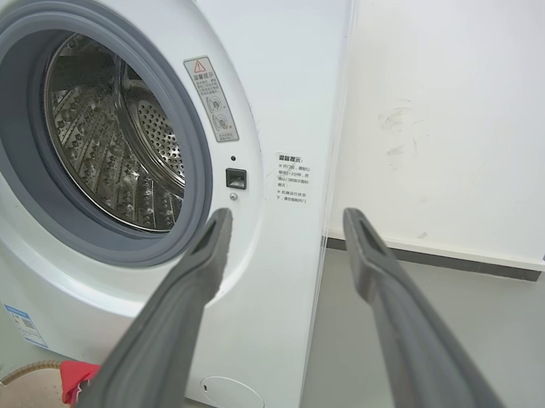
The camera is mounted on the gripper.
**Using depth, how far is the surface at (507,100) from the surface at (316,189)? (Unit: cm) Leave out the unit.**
73.1

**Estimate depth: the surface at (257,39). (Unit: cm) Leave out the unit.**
22.7

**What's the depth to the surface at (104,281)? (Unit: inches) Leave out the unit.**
18.3

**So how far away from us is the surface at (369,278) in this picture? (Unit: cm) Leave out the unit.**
8.4

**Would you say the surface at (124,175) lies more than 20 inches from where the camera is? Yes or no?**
Yes.

